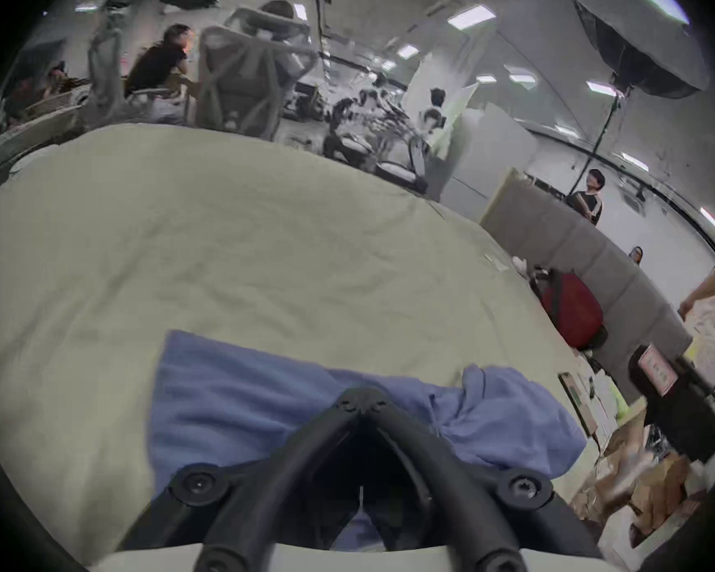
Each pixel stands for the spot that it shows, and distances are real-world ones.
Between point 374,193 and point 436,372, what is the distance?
598 millimetres

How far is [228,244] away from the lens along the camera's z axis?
0.871 feet

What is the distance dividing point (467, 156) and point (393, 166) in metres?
1.013

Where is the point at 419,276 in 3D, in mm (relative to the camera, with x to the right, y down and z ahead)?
(109, -16, 403)

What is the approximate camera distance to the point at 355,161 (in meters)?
3.312

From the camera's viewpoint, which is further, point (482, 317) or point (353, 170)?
point (353, 170)

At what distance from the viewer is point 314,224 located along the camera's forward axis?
0.390 m

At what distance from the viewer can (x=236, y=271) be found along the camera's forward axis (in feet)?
0.790

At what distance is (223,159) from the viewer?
1.589ft

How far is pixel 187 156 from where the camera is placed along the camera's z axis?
1.413 feet

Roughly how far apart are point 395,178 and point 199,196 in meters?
2.753

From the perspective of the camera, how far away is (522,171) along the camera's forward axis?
256.7 cm

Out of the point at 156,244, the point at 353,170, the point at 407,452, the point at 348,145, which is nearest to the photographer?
the point at 407,452

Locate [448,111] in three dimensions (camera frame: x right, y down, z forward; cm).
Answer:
(148.5, -289.8, 299.8)

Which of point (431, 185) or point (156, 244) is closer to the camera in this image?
point (156, 244)

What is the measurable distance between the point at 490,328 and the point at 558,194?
428.4 centimetres

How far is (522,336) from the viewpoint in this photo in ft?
1.366

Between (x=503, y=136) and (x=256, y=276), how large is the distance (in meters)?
3.502

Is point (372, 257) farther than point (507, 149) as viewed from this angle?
No

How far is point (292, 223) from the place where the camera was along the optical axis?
0.363 metres

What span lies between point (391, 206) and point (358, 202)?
14.1cm

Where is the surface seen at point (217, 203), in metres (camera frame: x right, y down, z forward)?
(-0.226, -0.133, 0.323)

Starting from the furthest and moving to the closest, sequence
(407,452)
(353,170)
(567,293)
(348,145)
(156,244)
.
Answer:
1. (348,145)
2. (353,170)
3. (567,293)
4. (156,244)
5. (407,452)
